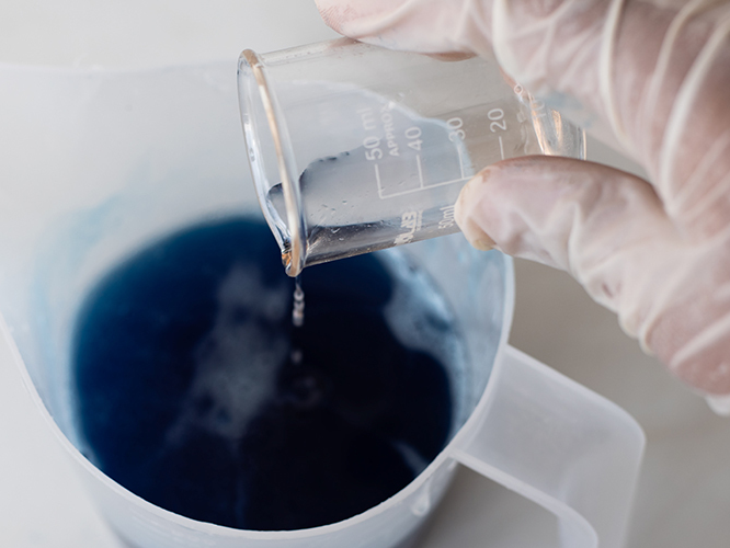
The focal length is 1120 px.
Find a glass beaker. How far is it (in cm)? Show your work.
Pixel: (378, 144)
Endpoints: (250, 159), (581, 130)
Span in the image = sqrt((581 - 250)^2 + (159 - 130)^2) = 332 px
Real span ≈ 6.1 cm
Depth = focal length * real span / span in the image = 1120 * 6.1 / 332 = 20.6 cm
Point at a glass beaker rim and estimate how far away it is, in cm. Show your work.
Pixel: (282, 158)
Endpoints: (250, 50), (297, 274)
Span in the image = sqrt((297 - 250)^2 + (274 - 50)^2) = 229 px
Real span ≈ 4.0 cm
Depth = focal length * real span / span in the image = 1120 * 4.0 / 229 = 19.6 cm
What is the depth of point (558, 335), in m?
0.282
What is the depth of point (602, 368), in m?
0.280
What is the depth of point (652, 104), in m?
0.166
